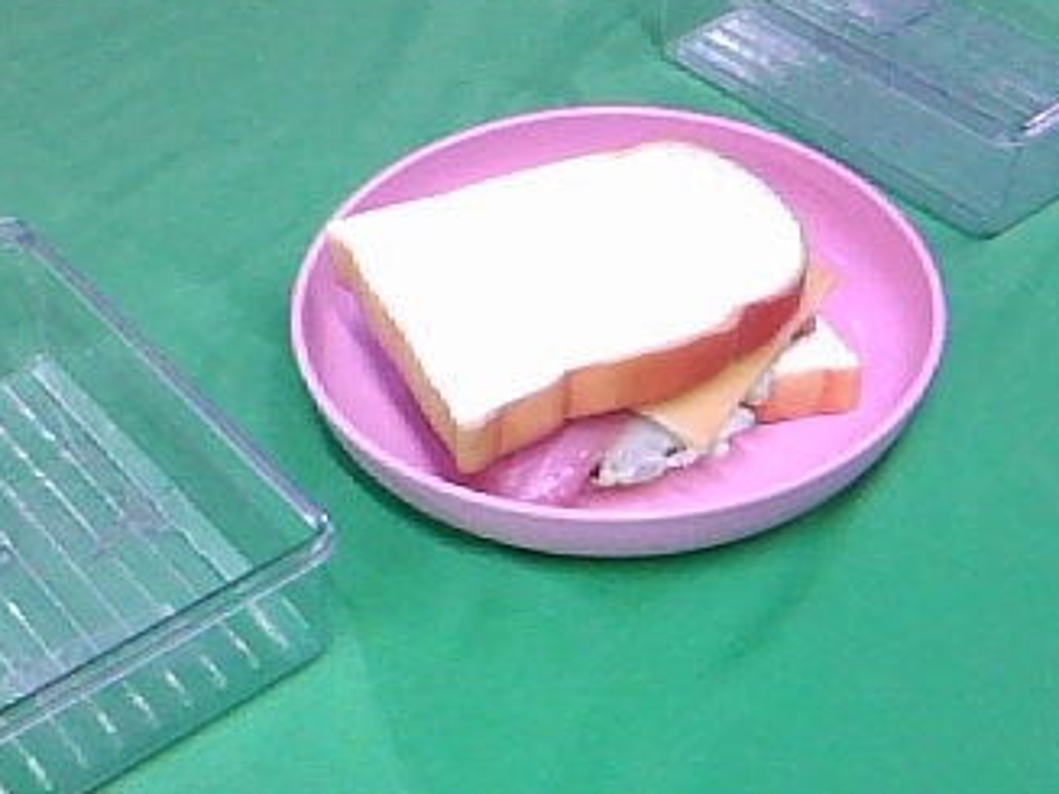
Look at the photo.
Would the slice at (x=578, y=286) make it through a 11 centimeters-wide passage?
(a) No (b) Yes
a
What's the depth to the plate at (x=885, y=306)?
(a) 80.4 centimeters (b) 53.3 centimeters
b
